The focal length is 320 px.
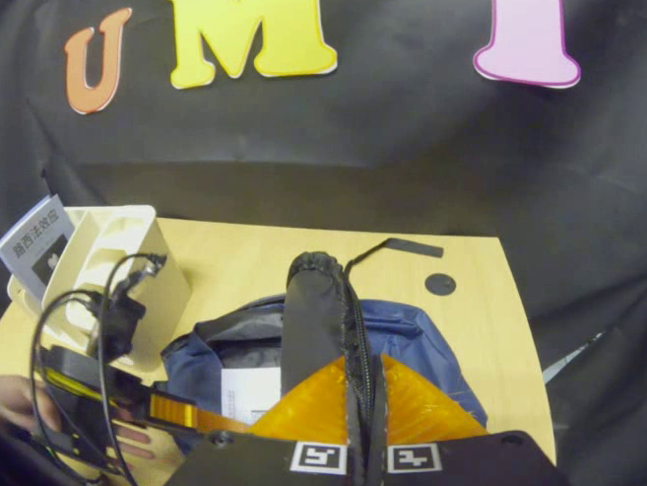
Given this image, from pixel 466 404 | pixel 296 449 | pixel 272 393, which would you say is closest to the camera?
pixel 296 449

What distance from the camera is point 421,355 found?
386 millimetres

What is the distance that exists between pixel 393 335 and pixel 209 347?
10.41 inches

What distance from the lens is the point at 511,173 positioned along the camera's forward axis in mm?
482

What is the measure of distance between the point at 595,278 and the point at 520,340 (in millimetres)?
321

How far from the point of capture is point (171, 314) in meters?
0.527

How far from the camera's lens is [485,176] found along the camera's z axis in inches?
19.92

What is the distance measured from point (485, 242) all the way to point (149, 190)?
0.845 m

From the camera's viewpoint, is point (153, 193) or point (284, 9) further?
point (153, 193)

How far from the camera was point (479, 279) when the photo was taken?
52.5 centimetres

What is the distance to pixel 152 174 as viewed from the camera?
0.741 meters

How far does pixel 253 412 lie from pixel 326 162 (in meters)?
0.477

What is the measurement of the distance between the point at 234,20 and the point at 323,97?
0.842ft

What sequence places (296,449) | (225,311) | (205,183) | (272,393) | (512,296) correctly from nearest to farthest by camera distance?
(296,449)
(272,393)
(512,296)
(225,311)
(205,183)

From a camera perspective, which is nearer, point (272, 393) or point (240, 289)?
point (272, 393)

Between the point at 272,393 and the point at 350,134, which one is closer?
the point at 272,393

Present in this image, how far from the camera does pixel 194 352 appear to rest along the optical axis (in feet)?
1.387

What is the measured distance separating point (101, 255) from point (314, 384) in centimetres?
50.8

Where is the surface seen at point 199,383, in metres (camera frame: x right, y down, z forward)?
(-0.177, 0.216, 0.384)

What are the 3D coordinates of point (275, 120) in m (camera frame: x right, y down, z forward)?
(-0.094, -0.255, 0.561)

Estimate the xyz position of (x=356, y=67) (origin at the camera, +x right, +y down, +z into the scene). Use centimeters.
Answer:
(4.5, -32.2, 45.4)

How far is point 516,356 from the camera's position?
38.1cm

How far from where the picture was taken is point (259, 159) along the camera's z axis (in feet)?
2.033
